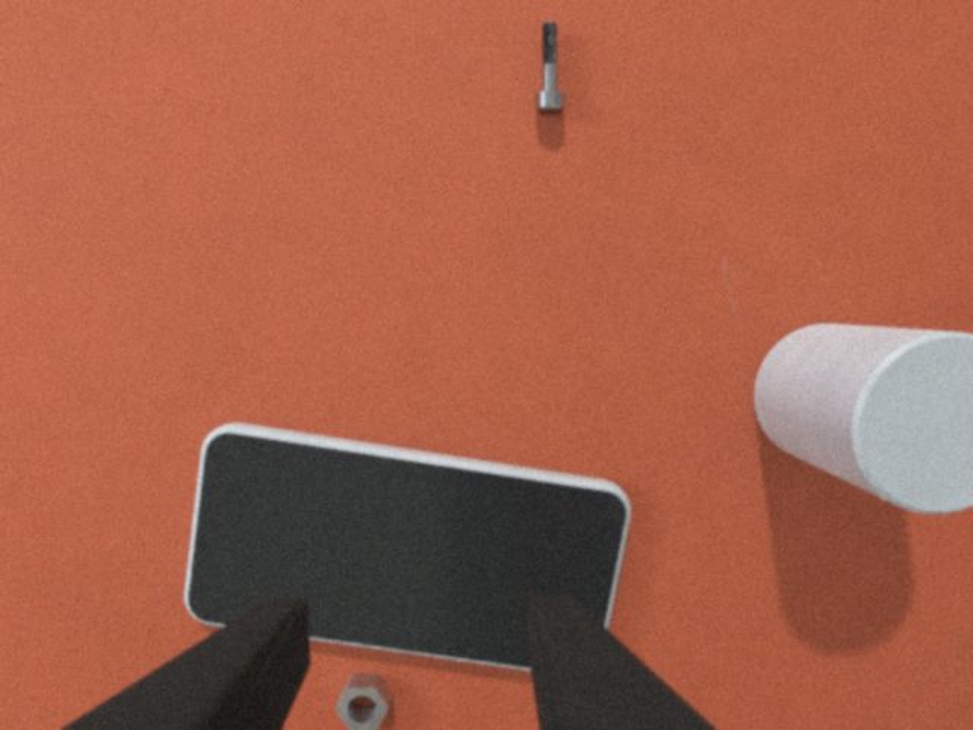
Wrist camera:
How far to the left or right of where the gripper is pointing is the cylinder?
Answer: 0.111 m to the right, roughly.
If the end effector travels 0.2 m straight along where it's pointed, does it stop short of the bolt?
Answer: No.
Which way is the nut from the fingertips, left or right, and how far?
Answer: Best guess: 0.030 m to the left.
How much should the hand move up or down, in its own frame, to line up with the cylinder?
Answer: Just 0.028 m up.
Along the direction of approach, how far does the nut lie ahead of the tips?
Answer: That'd be 0.101 m.
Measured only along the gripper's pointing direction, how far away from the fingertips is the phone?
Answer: 0.097 m from the fingertips.
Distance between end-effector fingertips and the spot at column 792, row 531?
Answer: My estimate: 0.164 m.
